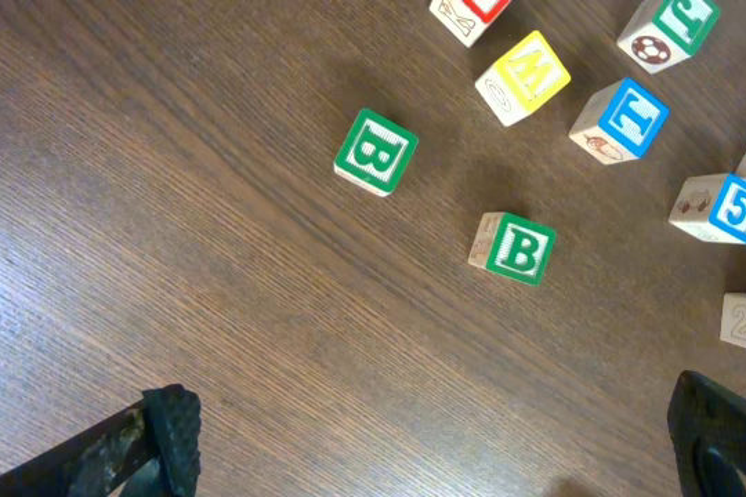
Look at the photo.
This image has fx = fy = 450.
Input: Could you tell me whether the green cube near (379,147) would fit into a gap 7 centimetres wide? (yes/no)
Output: Yes.
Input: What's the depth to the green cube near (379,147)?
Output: Roughly 20.6 centimetres.
